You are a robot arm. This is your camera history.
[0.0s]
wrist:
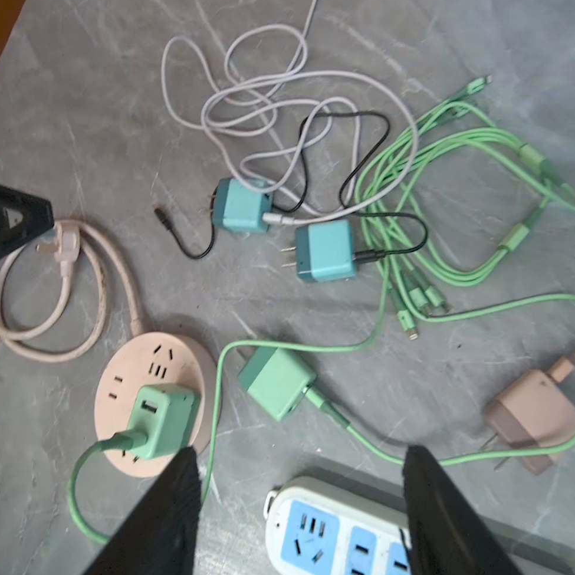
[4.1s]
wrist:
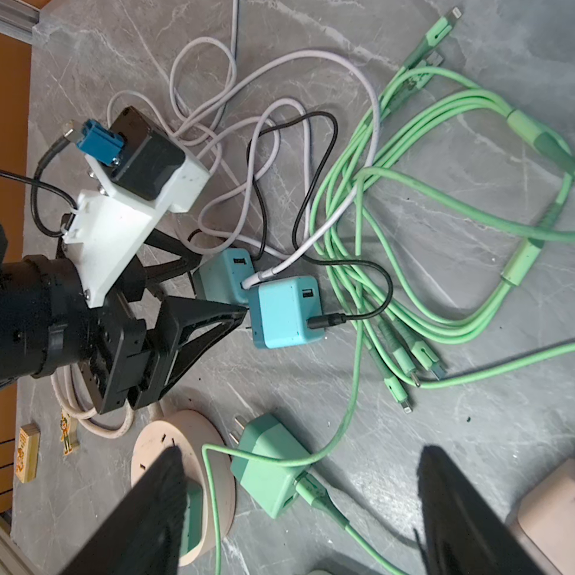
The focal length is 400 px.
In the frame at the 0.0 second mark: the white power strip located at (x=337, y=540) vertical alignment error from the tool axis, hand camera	18.6 cm down
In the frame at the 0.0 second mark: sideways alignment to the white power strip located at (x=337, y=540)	2.5 cm right
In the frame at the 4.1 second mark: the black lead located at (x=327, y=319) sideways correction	1.8 cm right
